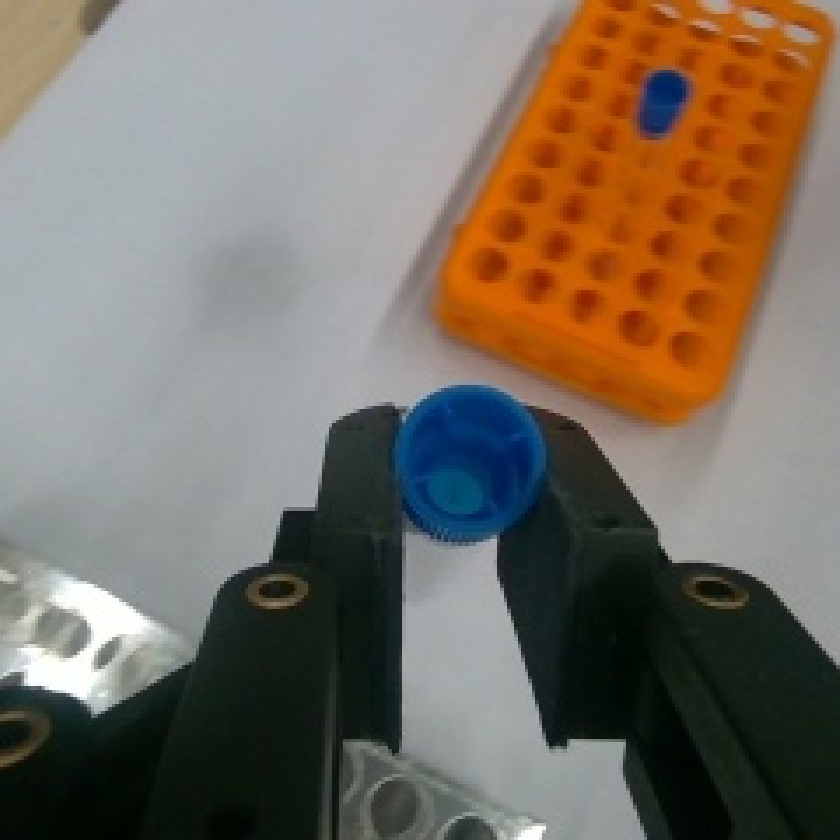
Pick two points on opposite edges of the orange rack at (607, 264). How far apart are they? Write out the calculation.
True span ≈ 12.5 cm
Opposite edges: (511, 137), (776, 228)
Apparent span = √((776 − 511)² + (228 − 137)²) = 280 px
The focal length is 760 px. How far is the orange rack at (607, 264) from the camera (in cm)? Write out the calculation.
Depth = focal length × true span ÷ apparent span = 760 × 12.5 ÷ 280 = 33.9 cm
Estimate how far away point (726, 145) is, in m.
0.35
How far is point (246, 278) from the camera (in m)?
0.37
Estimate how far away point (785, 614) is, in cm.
6.8
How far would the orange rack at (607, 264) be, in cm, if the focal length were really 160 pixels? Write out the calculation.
Depth = focal length × true span ÷ apparent span = 160 × 12.5 ÷ 280 = 7.1 cm
